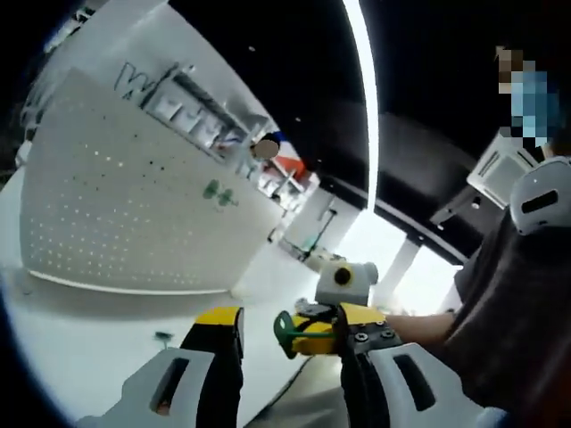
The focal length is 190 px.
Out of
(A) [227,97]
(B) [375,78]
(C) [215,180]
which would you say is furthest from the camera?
(A) [227,97]

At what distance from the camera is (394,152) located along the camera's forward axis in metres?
2.620

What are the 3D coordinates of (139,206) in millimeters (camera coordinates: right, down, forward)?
(-270, -21, 269)

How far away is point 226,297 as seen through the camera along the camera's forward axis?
60.9 centimetres

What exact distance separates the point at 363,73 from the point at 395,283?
4.955m

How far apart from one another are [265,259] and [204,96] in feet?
7.043

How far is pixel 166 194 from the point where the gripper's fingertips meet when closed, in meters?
0.306

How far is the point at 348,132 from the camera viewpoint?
9.204 feet

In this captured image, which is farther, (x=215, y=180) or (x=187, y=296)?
(x=187, y=296)

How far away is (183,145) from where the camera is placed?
284 millimetres

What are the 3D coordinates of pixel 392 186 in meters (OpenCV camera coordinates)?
(2.254, -0.678, 3.628)

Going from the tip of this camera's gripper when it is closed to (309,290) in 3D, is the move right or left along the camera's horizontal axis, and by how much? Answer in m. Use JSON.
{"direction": "right", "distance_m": 0.153}

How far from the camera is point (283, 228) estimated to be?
5.161 meters

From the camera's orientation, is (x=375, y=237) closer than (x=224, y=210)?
No

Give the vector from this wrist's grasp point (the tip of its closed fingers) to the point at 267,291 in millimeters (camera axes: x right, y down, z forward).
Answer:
(-98, 304, 746)

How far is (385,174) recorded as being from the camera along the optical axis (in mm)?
3335

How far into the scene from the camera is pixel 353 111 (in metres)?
2.255

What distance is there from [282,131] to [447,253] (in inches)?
219.66

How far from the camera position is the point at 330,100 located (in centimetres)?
227.0

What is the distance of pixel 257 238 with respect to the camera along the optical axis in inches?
24.65

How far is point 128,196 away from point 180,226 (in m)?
0.143

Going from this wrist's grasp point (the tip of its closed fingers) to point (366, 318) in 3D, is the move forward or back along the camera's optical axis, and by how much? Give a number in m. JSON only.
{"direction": "back", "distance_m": 0.039}

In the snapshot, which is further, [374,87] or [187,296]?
[374,87]

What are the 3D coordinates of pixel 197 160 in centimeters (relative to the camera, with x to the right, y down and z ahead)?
(-17.4, -11.0, 32.5)

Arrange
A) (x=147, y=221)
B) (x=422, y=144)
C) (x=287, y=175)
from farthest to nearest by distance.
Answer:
1. (x=287, y=175)
2. (x=422, y=144)
3. (x=147, y=221)

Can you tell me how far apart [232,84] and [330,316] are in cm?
325.0

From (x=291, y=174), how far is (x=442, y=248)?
475.3 centimetres
